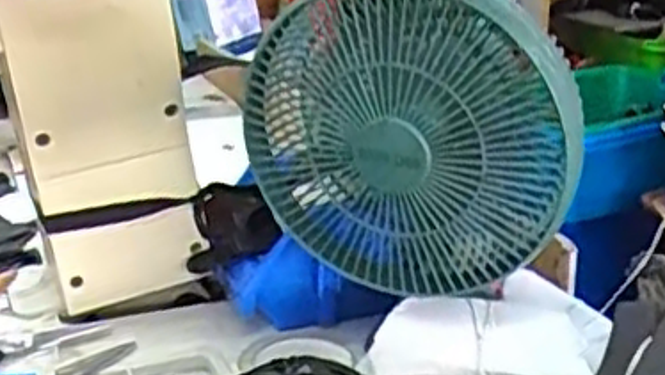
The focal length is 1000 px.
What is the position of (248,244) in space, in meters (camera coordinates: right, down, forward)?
(-0.078, 0.053, 0.931)

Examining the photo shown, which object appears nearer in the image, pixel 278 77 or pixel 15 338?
pixel 278 77

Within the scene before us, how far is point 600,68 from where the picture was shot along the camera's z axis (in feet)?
7.741

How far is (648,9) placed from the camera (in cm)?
263.1

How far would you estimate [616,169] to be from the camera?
1.921 meters

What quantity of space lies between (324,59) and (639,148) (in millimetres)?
1281

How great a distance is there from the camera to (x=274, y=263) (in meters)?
0.851

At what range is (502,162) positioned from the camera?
26.13 inches

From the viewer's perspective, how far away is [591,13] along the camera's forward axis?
2536 mm

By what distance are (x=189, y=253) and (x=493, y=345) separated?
299mm

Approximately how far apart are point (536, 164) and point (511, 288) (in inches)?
6.87

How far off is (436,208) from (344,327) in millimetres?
226

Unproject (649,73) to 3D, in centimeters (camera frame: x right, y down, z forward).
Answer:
(74.1, -26.6, 230.5)

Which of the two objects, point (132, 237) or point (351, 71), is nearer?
point (351, 71)

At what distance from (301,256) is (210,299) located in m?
0.139

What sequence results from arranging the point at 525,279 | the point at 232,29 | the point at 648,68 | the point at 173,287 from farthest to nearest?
the point at 648,68
the point at 232,29
the point at 173,287
the point at 525,279

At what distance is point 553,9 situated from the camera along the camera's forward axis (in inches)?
98.77

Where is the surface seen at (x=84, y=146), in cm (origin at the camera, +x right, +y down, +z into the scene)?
(-21.2, -3.5, 86.7)

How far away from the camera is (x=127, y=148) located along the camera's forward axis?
852 millimetres

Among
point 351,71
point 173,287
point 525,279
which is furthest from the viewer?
point 173,287

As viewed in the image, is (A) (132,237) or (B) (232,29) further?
(B) (232,29)

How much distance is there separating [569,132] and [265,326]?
0.337 m

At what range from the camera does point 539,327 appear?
73.3cm
